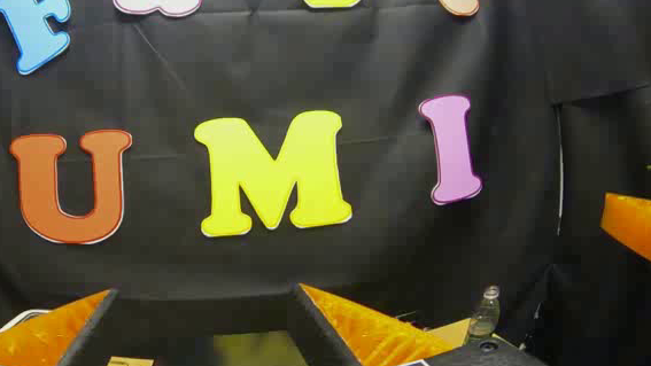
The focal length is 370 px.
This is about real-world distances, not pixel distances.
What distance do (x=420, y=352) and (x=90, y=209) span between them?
0.781m

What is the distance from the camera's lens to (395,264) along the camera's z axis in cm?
85.5

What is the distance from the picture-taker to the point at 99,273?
66.6 cm

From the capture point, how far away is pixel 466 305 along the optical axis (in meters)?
0.924

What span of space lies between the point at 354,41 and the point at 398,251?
58.1 centimetres

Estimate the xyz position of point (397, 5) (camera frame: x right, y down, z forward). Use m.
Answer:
(0.229, -0.519, 0.872)

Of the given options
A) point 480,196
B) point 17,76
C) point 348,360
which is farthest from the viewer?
point 480,196

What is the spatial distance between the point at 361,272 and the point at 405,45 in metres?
0.627

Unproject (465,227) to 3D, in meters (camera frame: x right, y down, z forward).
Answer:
(0.374, 0.138, 0.908)

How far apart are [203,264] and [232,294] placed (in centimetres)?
9.8

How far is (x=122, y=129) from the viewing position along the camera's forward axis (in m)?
0.702

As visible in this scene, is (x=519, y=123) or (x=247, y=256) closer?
(x=247, y=256)

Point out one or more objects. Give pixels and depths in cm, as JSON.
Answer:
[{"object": "bottle", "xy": [485, 312], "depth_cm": 57.1}]

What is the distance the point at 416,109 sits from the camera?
0.875 metres

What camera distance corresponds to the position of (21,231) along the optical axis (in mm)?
614

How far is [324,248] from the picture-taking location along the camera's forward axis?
0.808m

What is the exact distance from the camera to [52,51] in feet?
2.052

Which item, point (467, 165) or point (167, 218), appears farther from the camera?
point (467, 165)
